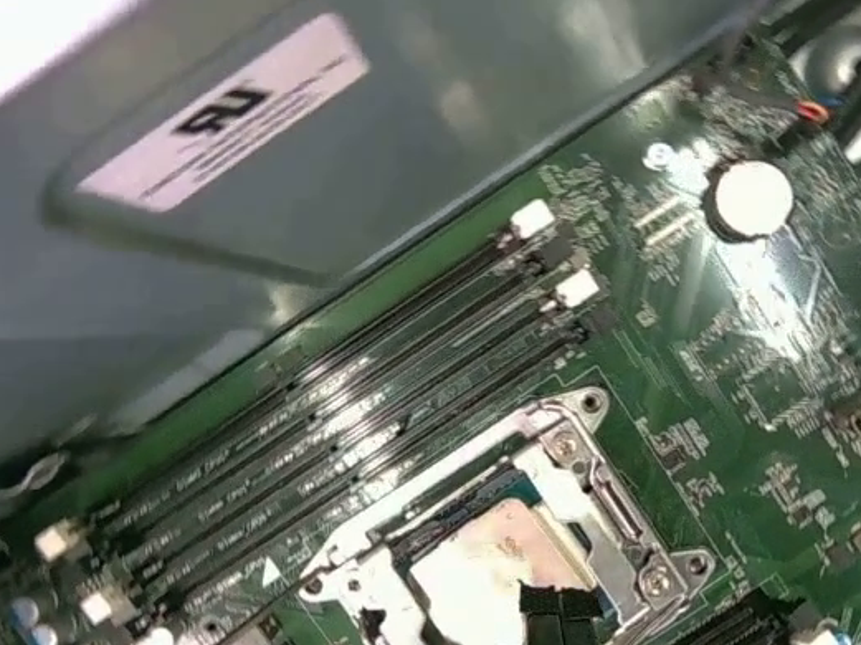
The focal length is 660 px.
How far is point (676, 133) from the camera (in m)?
0.179
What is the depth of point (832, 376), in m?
0.185
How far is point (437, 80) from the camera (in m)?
0.093
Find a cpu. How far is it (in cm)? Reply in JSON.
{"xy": [489, 569], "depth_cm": 18.0}
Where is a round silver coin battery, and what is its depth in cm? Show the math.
Location: (747, 195)
Edges: (702, 204), (793, 197)
Apparent span = sqrt((793 - 702)**2 + (204 - 197)**2) = 91 px
Actual span ~ 2.4 cm
Distance from the camera = focal length * actual span / apparent span = 660 * 2.4 / 91 = 17.4 cm
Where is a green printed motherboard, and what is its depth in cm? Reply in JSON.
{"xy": [785, 376], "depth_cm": 18.5}
